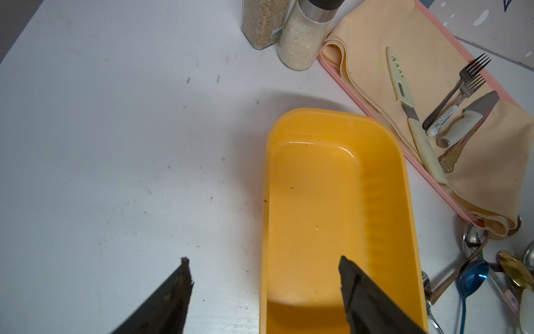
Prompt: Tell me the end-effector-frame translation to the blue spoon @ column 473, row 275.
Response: Right by 293 mm, down by 162 mm and forward by 103 mm.

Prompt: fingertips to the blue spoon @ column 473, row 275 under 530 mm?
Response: Yes.

